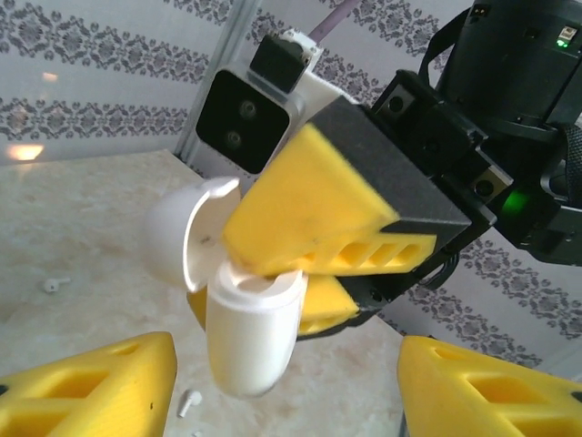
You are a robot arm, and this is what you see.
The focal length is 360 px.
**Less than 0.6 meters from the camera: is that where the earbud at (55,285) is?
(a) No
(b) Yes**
b

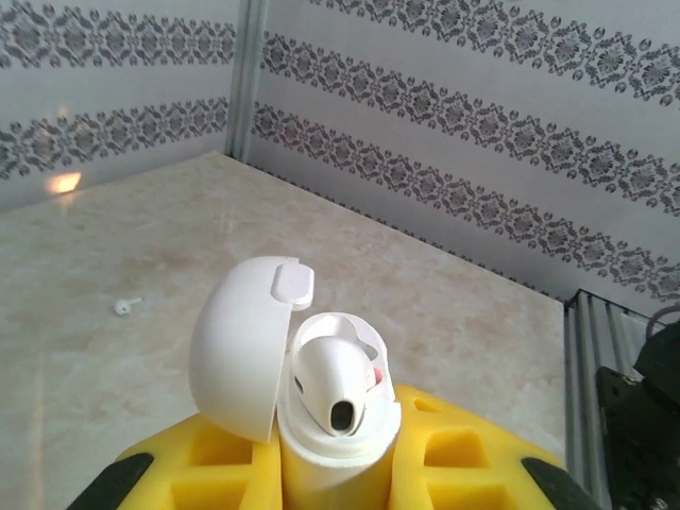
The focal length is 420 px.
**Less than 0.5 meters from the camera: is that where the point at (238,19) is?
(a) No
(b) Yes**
a

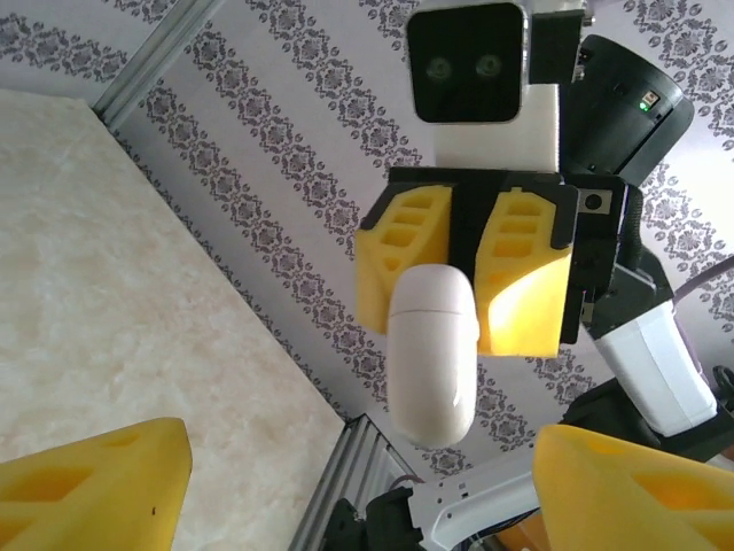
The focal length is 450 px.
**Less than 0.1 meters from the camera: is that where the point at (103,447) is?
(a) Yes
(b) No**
a

